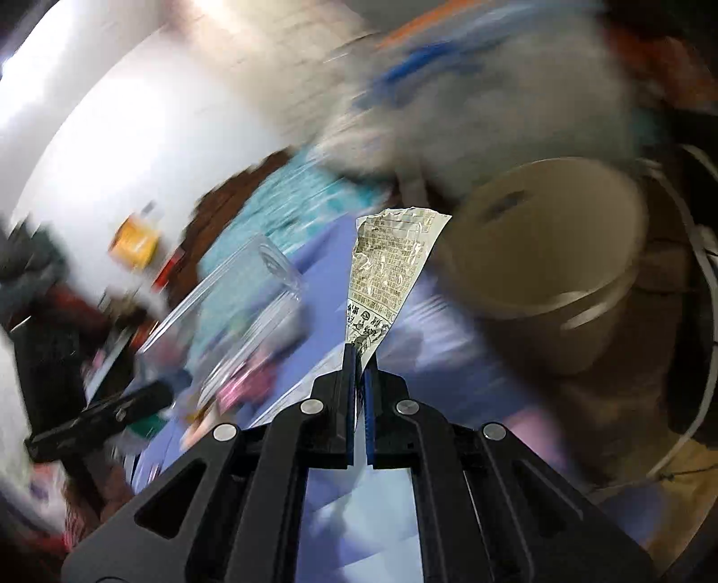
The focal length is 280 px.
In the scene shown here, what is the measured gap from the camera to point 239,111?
1.936 meters

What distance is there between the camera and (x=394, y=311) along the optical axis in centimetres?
11.2

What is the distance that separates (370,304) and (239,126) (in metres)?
2.582

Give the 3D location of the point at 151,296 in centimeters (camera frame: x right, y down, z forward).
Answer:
(-183.9, 7.0, 195.0)

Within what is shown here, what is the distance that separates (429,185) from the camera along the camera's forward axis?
1.844 feet

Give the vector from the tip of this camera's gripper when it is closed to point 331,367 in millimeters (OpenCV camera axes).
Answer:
(-27, 40, 130)

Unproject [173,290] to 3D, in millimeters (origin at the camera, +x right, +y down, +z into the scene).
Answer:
(-1600, 18, 2002)

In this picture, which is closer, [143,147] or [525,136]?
[525,136]

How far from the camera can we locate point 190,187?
1933 millimetres

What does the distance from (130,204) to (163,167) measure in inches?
17.39

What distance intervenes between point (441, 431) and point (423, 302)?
0.172 meters

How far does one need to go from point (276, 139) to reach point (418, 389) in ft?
8.351

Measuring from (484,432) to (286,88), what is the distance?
2.038 m

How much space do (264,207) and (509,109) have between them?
77.87 inches

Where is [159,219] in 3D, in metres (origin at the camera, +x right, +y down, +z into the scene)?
(-1.705, -0.592, 1.870)

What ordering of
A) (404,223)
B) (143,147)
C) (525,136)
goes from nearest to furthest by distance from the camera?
(404,223), (525,136), (143,147)

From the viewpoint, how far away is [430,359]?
0.189 meters

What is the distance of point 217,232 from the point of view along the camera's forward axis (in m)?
2.061

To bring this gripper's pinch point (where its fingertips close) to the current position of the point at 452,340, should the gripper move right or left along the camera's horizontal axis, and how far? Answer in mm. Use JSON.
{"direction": "right", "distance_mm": 66}

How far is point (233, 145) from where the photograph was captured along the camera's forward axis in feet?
6.578

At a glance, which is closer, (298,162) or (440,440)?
(440,440)

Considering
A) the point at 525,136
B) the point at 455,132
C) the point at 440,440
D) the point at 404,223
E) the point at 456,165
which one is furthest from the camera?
the point at 456,165

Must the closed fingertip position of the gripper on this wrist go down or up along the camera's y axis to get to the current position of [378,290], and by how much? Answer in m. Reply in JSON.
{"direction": "up", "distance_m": 0.036}

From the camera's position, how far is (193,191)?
195.5 cm

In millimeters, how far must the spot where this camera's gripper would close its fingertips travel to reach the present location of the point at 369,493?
93

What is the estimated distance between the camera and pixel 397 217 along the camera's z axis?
123 millimetres

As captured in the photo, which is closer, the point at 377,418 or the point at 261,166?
the point at 377,418
